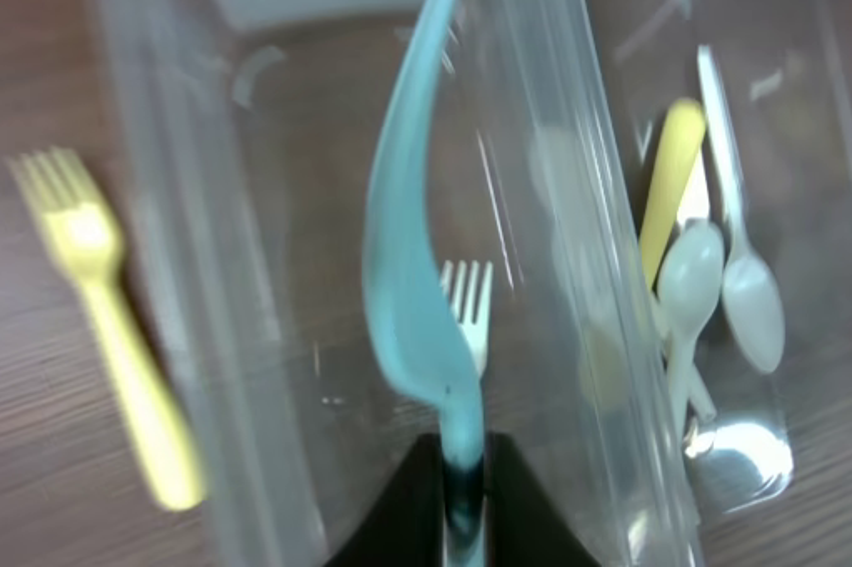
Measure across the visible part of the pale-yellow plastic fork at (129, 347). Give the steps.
True size ≈ 16.6 cm
Endpoints: (45, 152), (196, 503)
Apparent size = √((196 - 45)² + (503 - 152)²) = 382 px
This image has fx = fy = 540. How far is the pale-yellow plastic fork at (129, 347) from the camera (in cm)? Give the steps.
Depth = focal length × true size / apparent size = 540 × 16.6 / 382 = 23.5 cm
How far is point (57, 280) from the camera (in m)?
0.23
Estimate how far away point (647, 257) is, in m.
0.27
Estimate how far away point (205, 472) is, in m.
0.24
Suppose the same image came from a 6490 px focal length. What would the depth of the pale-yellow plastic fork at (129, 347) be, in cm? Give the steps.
Depth = focal length × true size / apparent size = 6490 × 16.6 / 382 = 282.0 cm
